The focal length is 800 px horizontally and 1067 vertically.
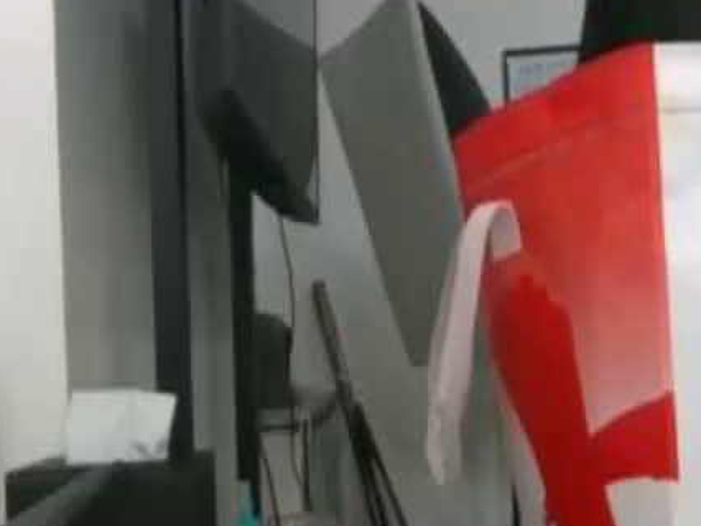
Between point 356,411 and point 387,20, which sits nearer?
point 387,20

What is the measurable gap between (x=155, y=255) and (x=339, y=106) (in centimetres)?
100.5

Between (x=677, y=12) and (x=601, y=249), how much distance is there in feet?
2.782

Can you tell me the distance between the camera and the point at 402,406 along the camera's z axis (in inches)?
122.59

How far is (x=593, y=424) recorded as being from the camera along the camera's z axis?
37.0cm

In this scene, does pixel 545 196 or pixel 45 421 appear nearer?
pixel 545 196

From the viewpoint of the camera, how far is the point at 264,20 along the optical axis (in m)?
1.070

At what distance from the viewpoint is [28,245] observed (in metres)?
0.945

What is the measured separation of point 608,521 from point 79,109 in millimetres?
816

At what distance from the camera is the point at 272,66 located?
112.6cm

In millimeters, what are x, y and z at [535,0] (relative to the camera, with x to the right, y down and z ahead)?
(639, -671, 2826)

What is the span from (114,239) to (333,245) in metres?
2.052

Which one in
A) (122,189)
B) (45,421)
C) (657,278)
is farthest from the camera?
(122,189)

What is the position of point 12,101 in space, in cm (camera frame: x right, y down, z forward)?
(-38.2, -13.5, 94.9)

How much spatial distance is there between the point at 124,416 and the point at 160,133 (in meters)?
0.276

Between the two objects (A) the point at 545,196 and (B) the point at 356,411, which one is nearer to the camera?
(A) the point at 545,196

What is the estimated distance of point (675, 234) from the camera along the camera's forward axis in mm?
355

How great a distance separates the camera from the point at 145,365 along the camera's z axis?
1.166m

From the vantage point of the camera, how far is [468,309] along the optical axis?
41.8cm

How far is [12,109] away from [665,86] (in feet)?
2.585

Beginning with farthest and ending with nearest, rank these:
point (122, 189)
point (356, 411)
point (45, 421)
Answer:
point (356, 411)
point (122, 189)
point (45, 421)

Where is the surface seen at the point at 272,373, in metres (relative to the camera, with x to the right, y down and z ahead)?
(-0.201, 0.219, 2.075)

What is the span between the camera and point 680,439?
34.0 centimetres
